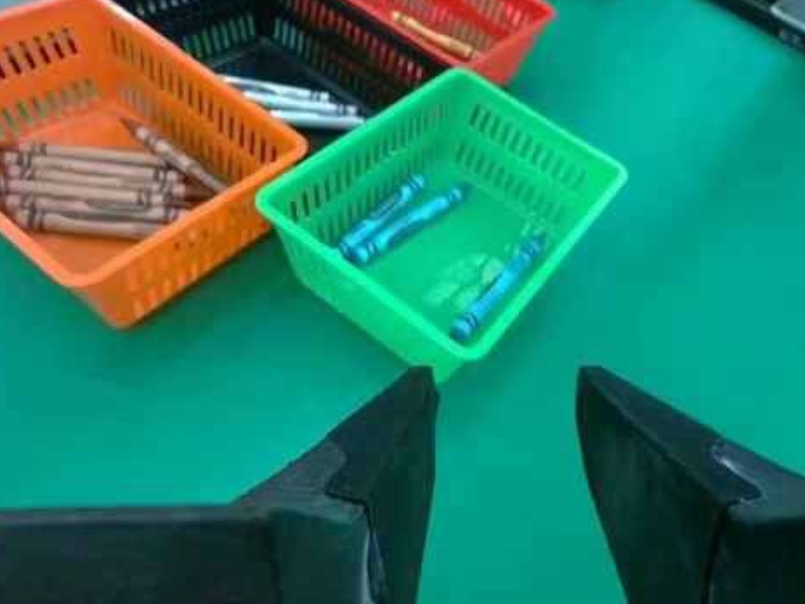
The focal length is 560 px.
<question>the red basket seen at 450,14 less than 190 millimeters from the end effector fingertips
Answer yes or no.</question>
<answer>No.</answer>
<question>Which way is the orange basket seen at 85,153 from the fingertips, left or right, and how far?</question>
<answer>191 millimeters to the left.</answer>
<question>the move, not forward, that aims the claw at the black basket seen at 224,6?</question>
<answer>151 millimeters to the left; 106 millimeters up.</answer>
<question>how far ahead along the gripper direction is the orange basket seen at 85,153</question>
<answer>183 millimeters.</answer>
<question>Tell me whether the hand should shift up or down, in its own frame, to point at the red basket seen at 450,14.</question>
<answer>Up.</answer>
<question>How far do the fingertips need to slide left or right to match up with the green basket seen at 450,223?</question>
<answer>13 millimeters to the left.</answer>
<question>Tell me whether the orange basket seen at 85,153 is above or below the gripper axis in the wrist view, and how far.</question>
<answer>28 millimeters up.</answer>
